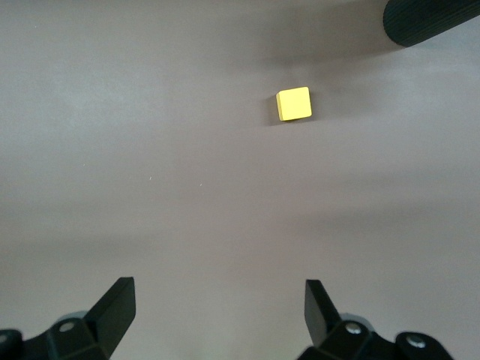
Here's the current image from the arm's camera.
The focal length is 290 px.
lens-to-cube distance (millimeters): 492
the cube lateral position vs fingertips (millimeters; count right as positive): 103
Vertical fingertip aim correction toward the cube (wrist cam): up
